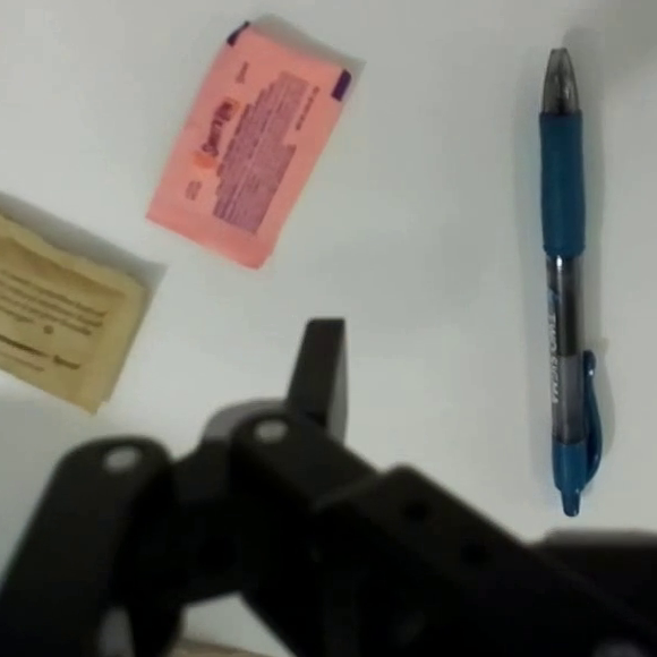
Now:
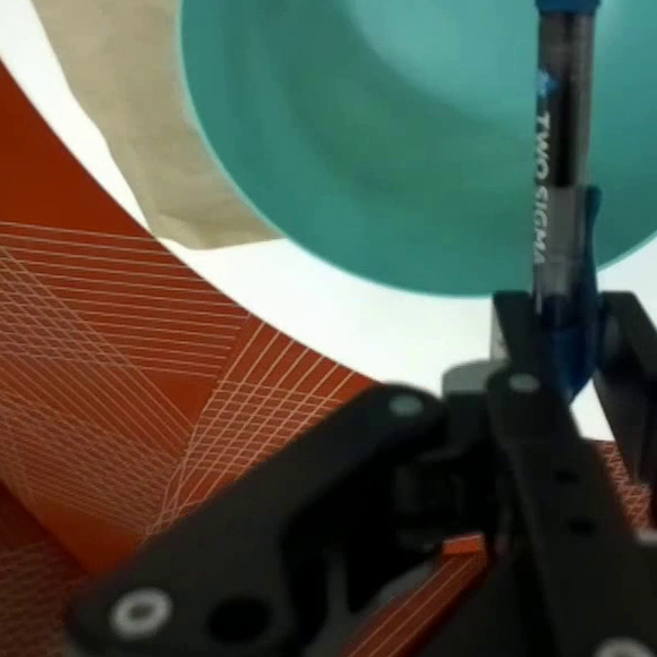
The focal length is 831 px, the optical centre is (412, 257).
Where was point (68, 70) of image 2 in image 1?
out of view
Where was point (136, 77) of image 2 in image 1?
out of view
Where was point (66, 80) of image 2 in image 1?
out of view
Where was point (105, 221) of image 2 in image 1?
out of view
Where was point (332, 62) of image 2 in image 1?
out of view
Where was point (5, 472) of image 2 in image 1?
out of view
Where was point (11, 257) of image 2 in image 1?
out of view
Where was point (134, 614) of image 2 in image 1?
on the gripper
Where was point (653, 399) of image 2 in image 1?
on the gripper
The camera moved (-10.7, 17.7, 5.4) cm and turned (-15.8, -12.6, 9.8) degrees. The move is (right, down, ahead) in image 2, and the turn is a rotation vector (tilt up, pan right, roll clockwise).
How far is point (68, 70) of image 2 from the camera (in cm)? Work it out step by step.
Same point in image 1: out of view, so can't triangulate
Depth by eye ≈ 32.4 cm
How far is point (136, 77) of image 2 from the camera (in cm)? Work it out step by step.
Same point in image 1: out of view, so can't triangulate
Depth by eye ≈ 32.3 cm
